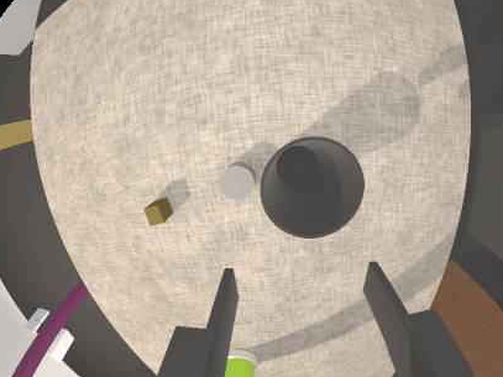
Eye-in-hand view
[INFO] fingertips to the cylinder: 16.7cm
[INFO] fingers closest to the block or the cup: the cup
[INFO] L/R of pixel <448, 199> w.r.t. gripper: right
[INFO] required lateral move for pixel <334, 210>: right
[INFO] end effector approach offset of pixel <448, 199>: 19.8cm
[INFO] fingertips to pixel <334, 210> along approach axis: 10.2cm
